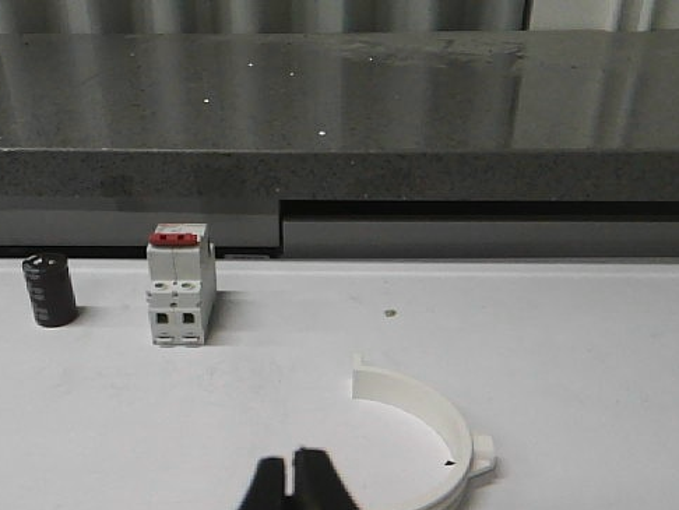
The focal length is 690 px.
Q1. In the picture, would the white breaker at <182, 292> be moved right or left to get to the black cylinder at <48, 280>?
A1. left

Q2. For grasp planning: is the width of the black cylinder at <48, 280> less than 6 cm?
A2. yes

